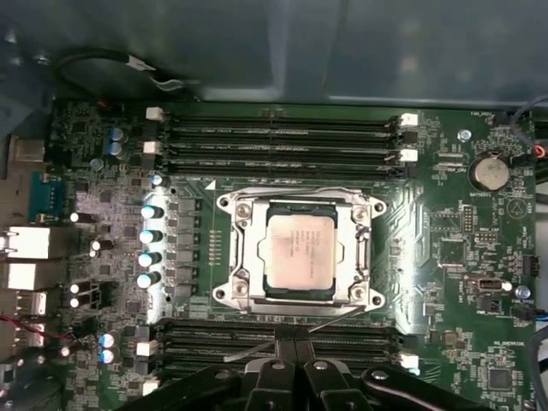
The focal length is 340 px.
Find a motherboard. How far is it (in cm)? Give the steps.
Position in the image: (229, 222)
Opposite edges: (69, 256), (533, 255)
Size in the image = √((533 - 69)² + (256 - 255)²) = 464 px
Physical size ≈ 28.4 cm
Depth = focal length · physical size / size in the image = 340 · 28.4 / 464 = 20.8 cm
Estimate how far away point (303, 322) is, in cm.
20.3
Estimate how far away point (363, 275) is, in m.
0.199
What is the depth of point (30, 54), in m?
0.155
